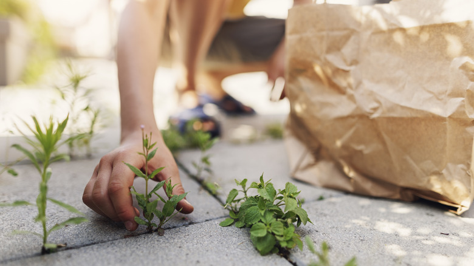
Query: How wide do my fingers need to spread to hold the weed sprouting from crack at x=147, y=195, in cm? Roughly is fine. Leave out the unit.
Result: 5
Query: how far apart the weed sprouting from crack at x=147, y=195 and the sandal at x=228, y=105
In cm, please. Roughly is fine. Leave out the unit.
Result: 67
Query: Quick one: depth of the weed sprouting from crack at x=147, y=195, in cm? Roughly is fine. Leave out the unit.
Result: 40
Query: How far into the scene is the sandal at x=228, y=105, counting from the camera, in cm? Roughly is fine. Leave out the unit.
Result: 106
